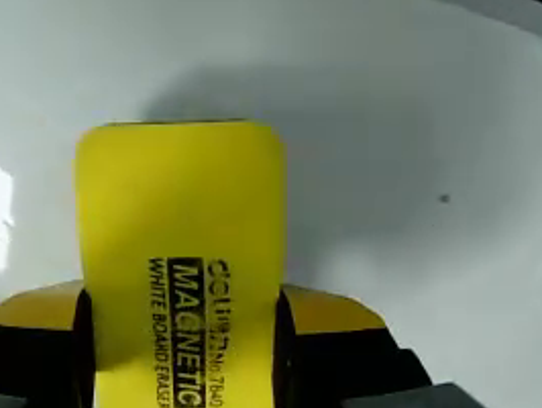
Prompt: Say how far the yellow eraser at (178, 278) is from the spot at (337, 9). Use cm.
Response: 10.6 cm

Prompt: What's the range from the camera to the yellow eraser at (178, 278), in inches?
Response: 3.8 in

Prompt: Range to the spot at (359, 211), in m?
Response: 0.160 m

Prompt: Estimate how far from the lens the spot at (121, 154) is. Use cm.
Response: 8.9 cm

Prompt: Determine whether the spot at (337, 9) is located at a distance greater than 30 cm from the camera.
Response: no

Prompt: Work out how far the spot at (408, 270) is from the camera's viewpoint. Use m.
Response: 0.172 m

